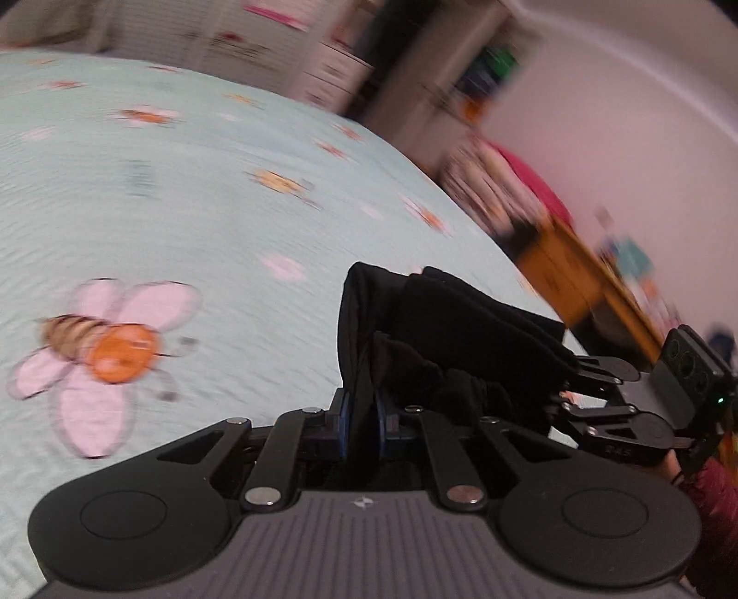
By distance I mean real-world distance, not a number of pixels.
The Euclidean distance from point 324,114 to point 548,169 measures 1.59 m.
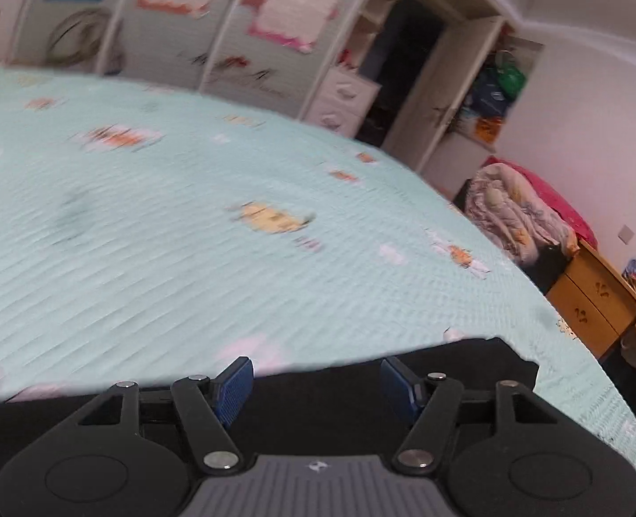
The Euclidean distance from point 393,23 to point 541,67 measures 1.64 m.
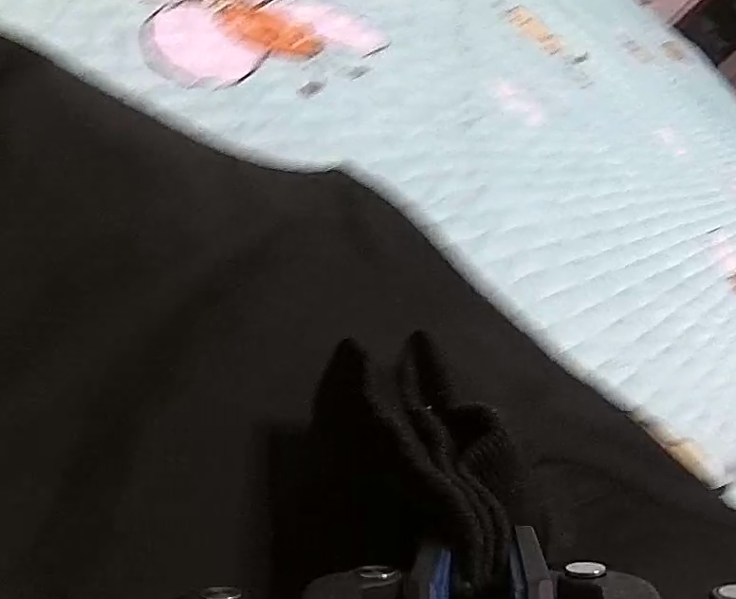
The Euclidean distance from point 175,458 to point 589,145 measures 0.49 m.
